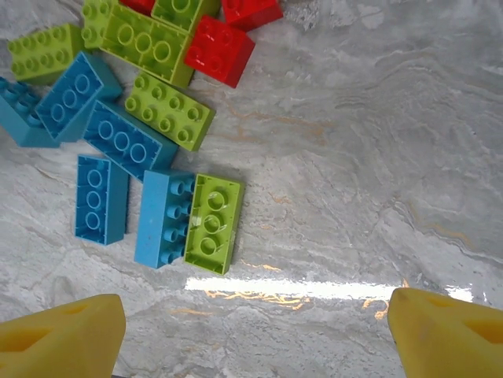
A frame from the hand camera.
Q: does the gripper need to shift left to line up with the blue brick near [164, 218]
A) No
B) Yes
A: B) Yes
Q: Determine the axial distance between the fingertips and the blue brick near [164, 218].
A) 3.7 cm
B) 6.1 cm
C) 10.1 cm
D) 16.8 cm
A: C) 10.1 cm
Q: How far am I from the upside-down green brick near [213, 222], measured at the fingertips?
A) 7.1 cm
B) 12.2 cm
C) 20.8 cm
A: B) 12.2 cm
